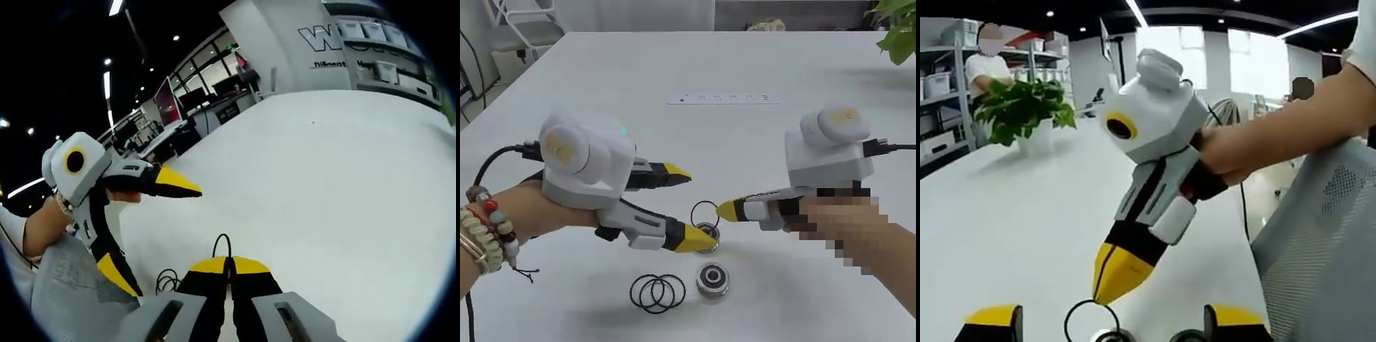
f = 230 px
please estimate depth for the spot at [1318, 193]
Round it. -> 22 cm
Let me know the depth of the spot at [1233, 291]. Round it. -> 22 cm
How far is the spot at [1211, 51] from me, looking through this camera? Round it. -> 501 cm
